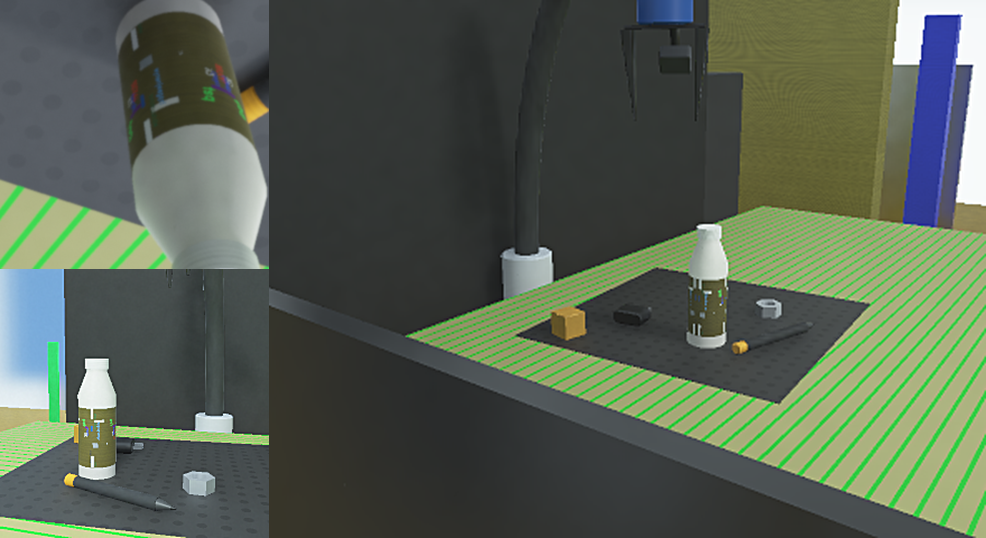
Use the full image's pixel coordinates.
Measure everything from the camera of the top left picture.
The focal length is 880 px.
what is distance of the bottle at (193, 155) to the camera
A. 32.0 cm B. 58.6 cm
A
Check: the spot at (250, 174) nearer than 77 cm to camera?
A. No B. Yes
B
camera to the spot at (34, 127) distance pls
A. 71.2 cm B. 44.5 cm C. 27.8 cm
B
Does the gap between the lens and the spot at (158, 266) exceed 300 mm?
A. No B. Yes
B
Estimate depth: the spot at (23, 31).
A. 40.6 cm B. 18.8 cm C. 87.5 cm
A
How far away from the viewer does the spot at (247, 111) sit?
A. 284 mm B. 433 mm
B
